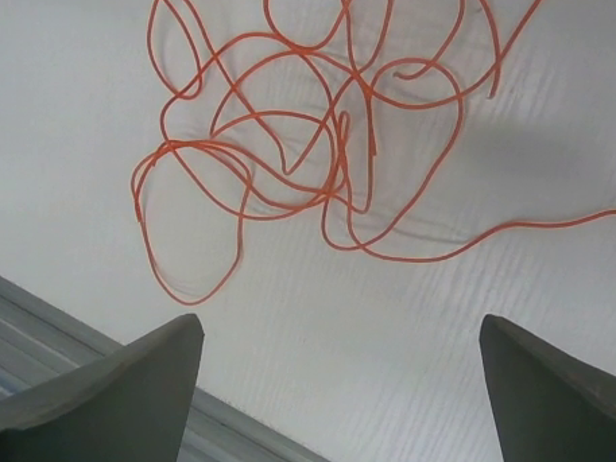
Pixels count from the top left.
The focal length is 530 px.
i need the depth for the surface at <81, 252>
about 0.374 m
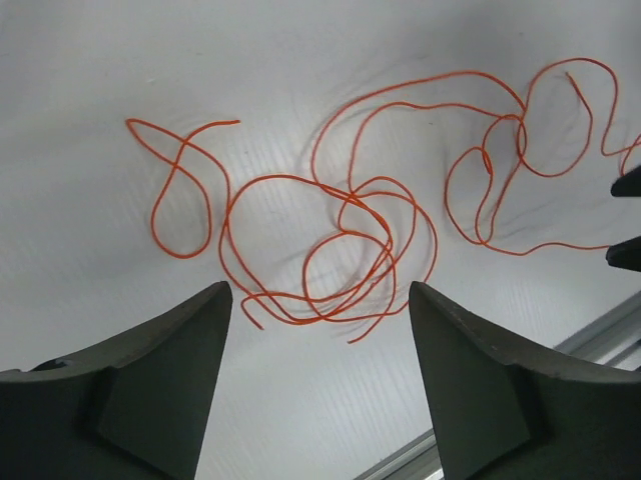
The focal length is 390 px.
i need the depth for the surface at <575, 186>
about 0.312 m
